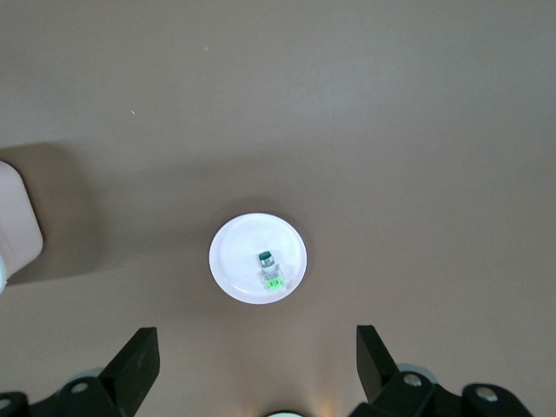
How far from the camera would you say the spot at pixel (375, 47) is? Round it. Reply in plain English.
0.56 m, roughly.
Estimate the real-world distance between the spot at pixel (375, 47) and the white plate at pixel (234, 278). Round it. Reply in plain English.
That's roughly 0.49 m.
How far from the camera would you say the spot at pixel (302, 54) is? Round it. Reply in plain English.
Looks like 0.56 m.
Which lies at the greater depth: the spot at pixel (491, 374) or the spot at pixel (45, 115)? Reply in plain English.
The farther one is the spot at pixel (491, 374).
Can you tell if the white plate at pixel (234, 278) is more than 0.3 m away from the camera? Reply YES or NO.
YES.
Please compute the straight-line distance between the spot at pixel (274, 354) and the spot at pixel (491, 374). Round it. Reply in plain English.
Straight line: 0.48 m.
